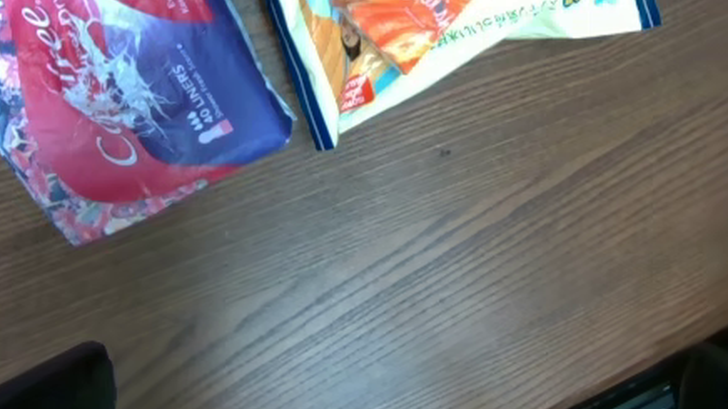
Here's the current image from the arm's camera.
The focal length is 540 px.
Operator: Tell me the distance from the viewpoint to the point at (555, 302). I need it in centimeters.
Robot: From the viewpoint of this photo, the point at (555, 302) is 40.5 cm away.
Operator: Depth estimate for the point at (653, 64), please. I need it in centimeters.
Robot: In camera coordinates, the point at (653, 64) has a depth of 36.4 cm.
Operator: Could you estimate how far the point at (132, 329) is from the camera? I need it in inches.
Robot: Looking through the camera, the point at (132, 329) is about 13.4 in away.
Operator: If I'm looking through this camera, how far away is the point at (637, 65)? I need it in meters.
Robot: Seen from the camera, the point at (637, 65) lies at a depth of 0.362 m.
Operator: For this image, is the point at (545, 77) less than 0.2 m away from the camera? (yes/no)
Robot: No
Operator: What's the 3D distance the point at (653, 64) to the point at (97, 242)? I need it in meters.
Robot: The segment joining the point at (653, 64) and the point at (97, 242) has a length of 0.378 m.
